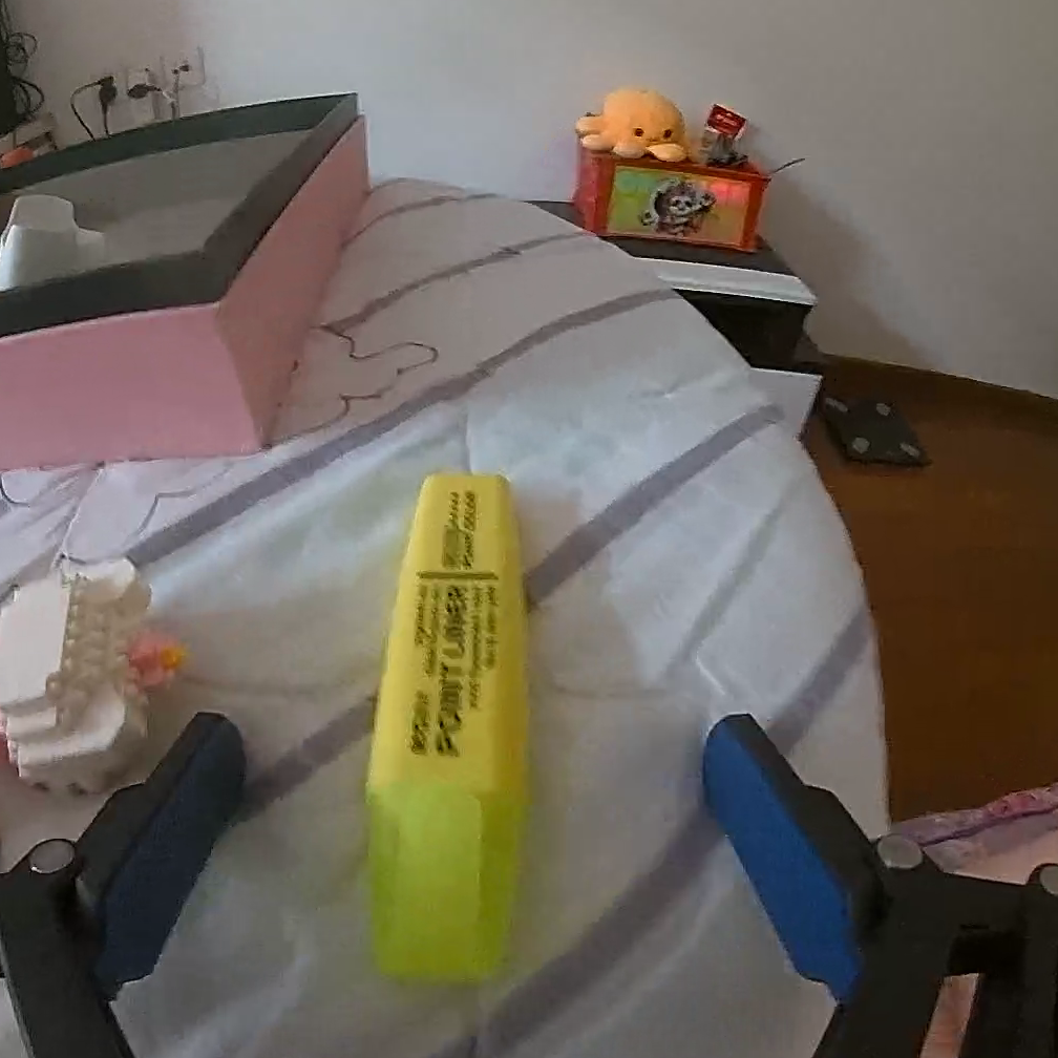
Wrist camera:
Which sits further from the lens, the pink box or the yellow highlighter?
the pink box

